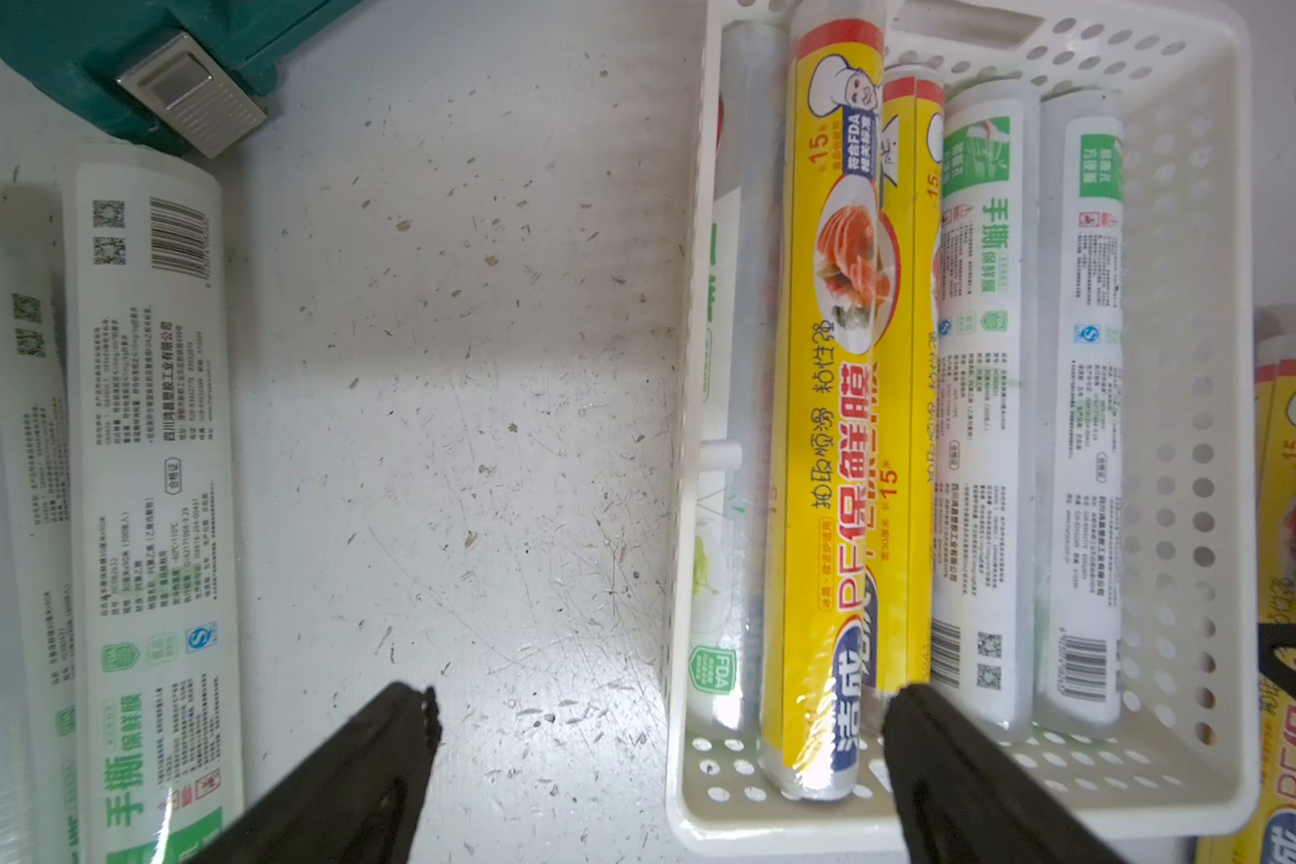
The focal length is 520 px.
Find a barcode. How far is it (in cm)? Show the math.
Location: (177, 224)
Endpoints: (179, 204), (179, 272)
Size in pixels = 272 - 204 = 68 px
Real size ≈ 2.6 cm
Depth = focal length · real size / size in pixels = 520 · 2.6 / 68 = 19.9 cm
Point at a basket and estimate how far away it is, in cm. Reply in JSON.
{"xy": [1060, 28], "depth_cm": 24.1}
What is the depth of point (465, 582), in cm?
25.4
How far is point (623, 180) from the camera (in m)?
0.28
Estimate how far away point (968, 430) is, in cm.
25.3
